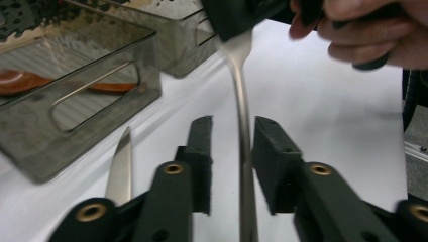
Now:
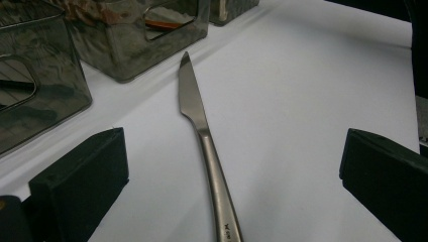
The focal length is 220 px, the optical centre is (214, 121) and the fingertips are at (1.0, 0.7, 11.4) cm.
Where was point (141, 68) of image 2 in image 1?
[67, 159]
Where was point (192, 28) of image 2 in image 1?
[142, 88]
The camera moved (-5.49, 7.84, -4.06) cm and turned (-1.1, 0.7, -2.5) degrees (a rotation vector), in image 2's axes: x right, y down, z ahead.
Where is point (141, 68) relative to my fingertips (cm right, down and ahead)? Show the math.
Match in image 1: (67, 159)
Lens distortion: small
Without the rotation = (67, 159) rotated by (1.1, -0.7, 2.5) degrees = (62, 148)
Disparity in y = 148 − 68 = 80 px
Pixels from centre = 148 − 121 = 27 px
Depth = (focal length × move down − pixels from centre × move ahead) / disparity = (220 × 7.84 − 27 × (-4.06)) / 80 = (1724.8 − (-109.62)) / 80 = 1834.42 / 80 = 22.9 cm
Right of the camera = (x − centre x) × depth / focal length = (141 − 214) × 22.9 / 220 = -7.6 cm
Down from the camera = (y − centre y) × depth / focal length = (68 − 121) × 22.9 / 220 = -5.5 cm
Offset = (right, down, depth) − fingertips = (-7.6, -5.5, 22.9) − (1.0, 0.7, 11.4) = (-8.6, -6.2, 11.5) cm
If I closed now, would that point be between the fingertips? no
